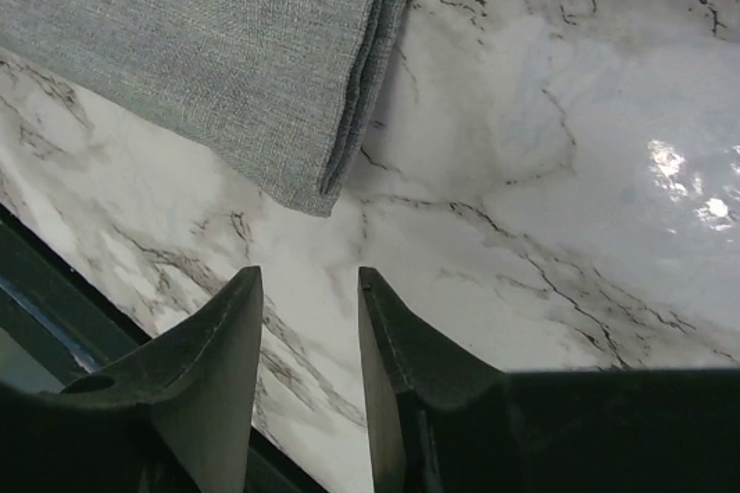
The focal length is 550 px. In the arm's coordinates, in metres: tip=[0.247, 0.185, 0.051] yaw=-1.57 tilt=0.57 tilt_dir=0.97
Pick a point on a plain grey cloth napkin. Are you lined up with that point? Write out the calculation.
Plain grey cloth napkin: pixel (224, 3)
Where the gripper would land: (367, 212)
Gap right in the image: about -0.047 m
Gap up in the image: about 0.061 m
Image right, in the arm's axes = (cos(yaw), sin(yaw)) = (cos(-1.57), sin(-1.57)) = (0.001, -1.000)
Image up, in the arm's axes = (-sin(yaw), cos(yaw)) = (1.000, 0.001)
Move = gap right * image right + gap up * image up = -0.047 * (0.001, -1.000) + 0.061 * (1.000, 0.001) = (0.061, 0.047) m
New position = tip + move = (0.247, 0.185) + (0.061, 0.047) = (0.308, 0.232) m
Length of the move = sqrt(0.061^2 + 0.047^2) = 0.077 m
Lined up (within 0.02 m)? 0.077 >= 0.02, so no
